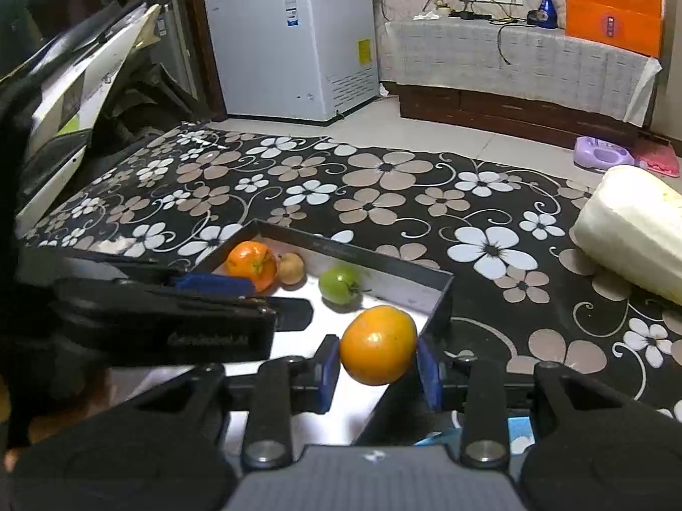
**Question:** how wide would u say the orange-yellow tomato at (x=377, y=347) is
**Answer:** 0.027 m

**Question:** open gripper how much for the green fruit at (x=341, y=285)?
**Answer:** 0.029 m

